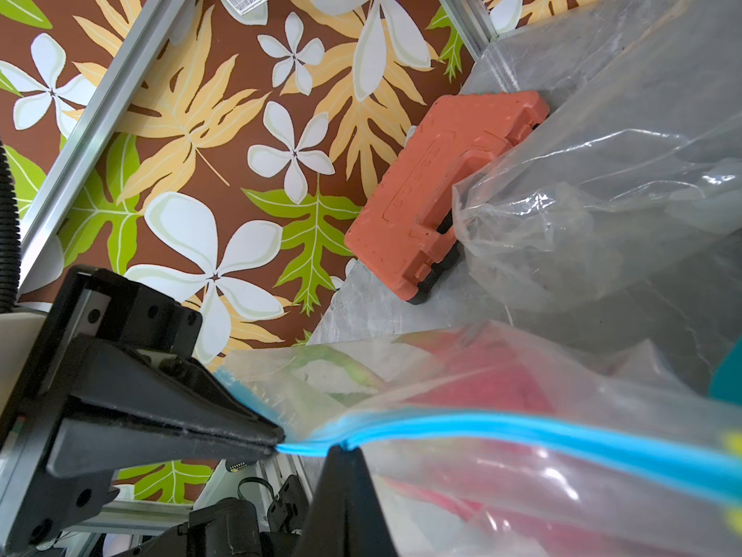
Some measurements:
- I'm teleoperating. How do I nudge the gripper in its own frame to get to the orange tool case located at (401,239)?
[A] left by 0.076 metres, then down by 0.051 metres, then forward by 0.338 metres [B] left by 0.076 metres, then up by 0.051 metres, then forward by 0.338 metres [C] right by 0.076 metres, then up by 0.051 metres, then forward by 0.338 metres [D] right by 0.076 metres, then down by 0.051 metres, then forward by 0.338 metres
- D
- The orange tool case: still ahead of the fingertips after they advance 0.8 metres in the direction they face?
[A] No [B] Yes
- A
